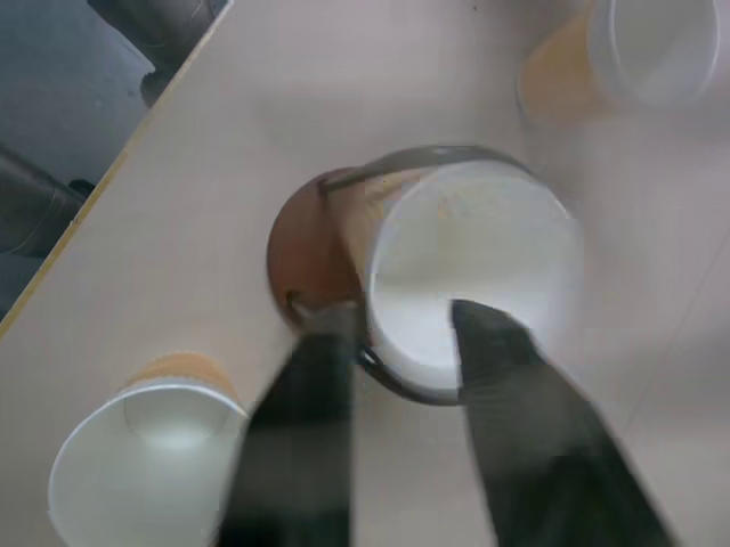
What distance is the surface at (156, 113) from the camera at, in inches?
Around 9 in.
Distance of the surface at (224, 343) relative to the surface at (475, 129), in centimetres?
Around 20 cm.
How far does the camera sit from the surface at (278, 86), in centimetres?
Around 25 cm.
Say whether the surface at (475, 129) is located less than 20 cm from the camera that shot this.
No.
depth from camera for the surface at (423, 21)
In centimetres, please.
Around 27 cm.
